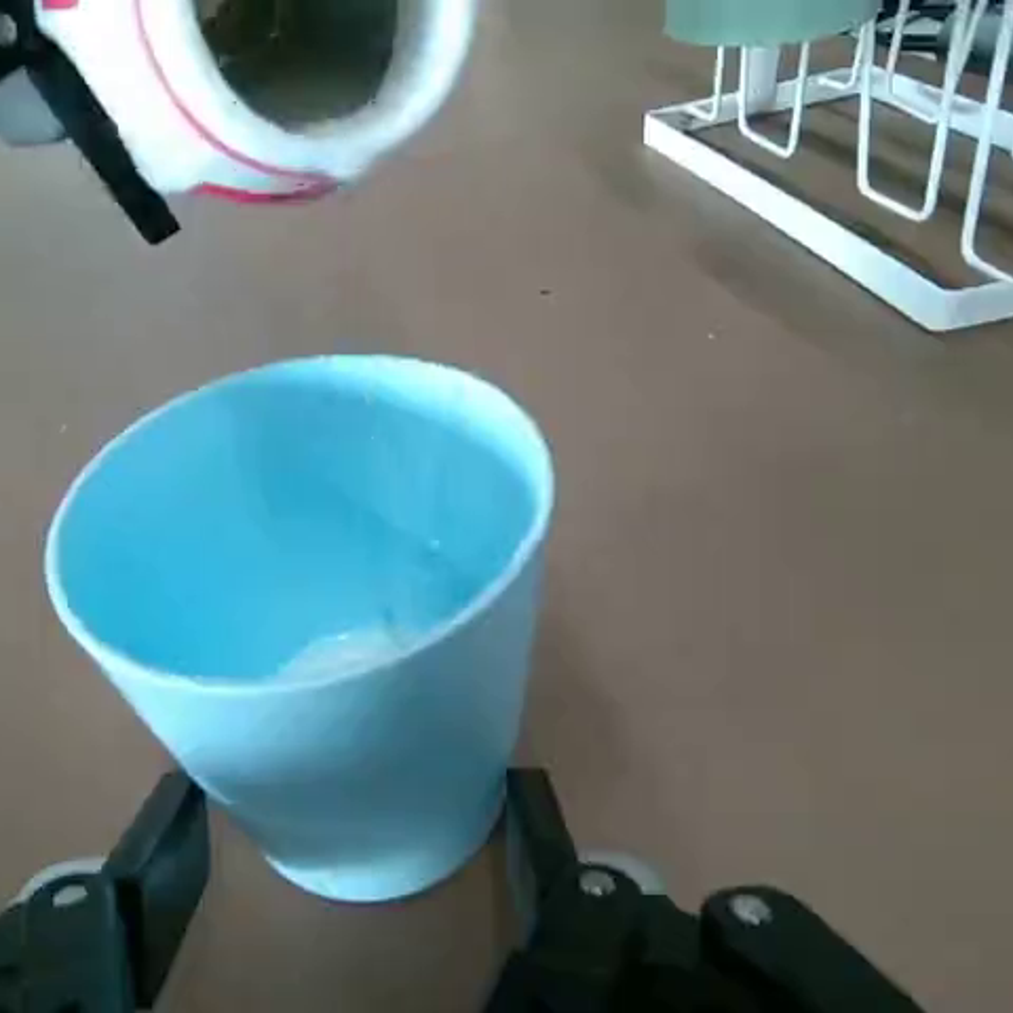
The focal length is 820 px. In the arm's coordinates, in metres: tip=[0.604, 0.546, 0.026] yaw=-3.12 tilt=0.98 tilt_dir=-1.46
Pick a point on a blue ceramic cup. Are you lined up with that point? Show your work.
Blue ceramic cup: pixel (294, 564)
Where the gripper would land if it went straight down: (377, 841)
Gap right in the picture ≈ -0.011 m
Gap up in the picture ≈ 0.038 m
Picture right, in the arm's axes = (cos(yaw), sin(yaw)) = (cos(-3.12), sin(-3.12)) = (-1.000, -0.022)
Picture up, in the arm's axes = (-sin(yaw), cos(yaw)) = (0.022, -1.000)
Move = gap right · picture right + gap up · picture up = -0.011 · (-1.000, -0.022) + 0.038 · (0.022, -1.000) = (0.012, -0.038) m
New position = tip + move = (0.604, 0.546) + (0.012, -0.038) = (0.616, 0.508) m
Length of the move = √(0.012² + (-0.038)²) = 0.040 m
Lined up (within 0.02 m)? 0.040 ≥ 0.02, so no
